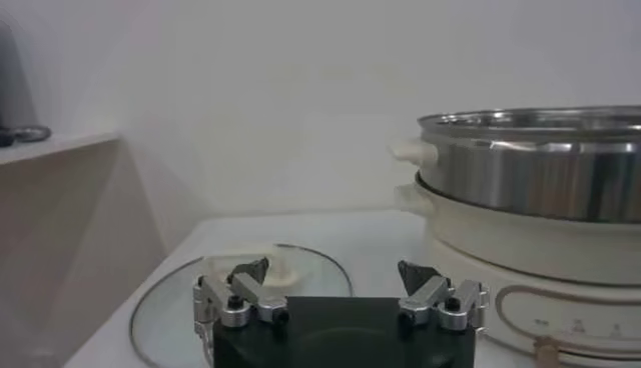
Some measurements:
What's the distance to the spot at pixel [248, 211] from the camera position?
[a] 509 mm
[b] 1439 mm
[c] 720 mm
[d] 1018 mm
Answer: [c]
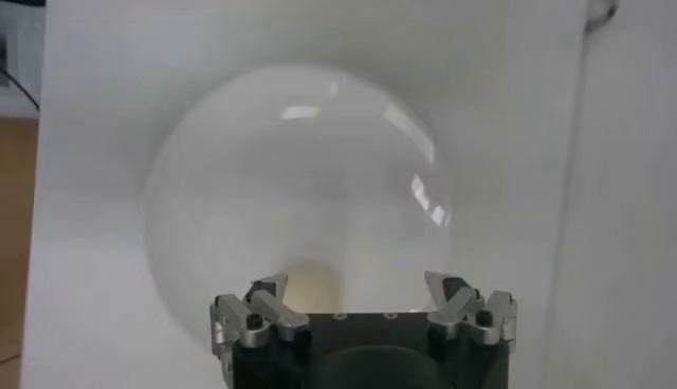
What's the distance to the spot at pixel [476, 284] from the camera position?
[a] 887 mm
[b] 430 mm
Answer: [b]
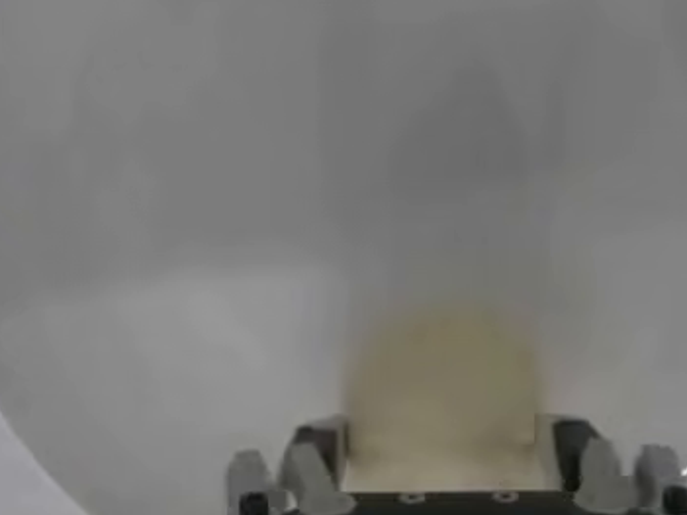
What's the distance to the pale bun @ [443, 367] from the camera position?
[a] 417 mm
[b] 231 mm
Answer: [b]
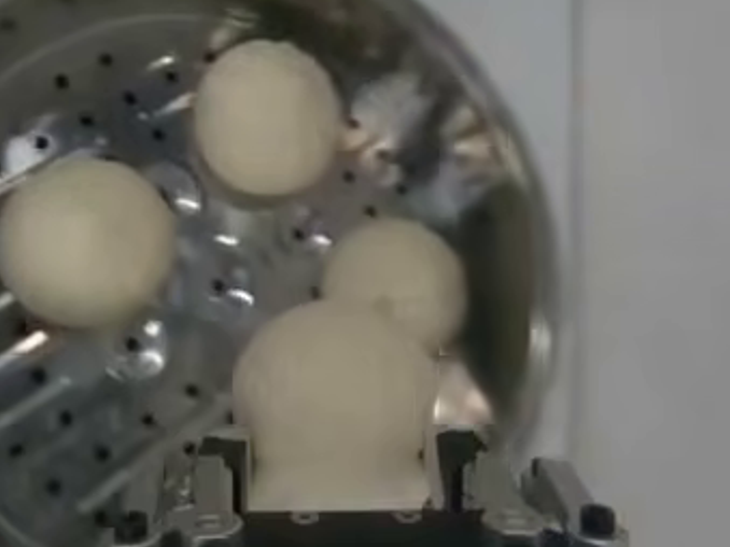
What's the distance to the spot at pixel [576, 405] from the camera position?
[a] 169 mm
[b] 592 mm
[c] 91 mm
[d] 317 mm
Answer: [b]
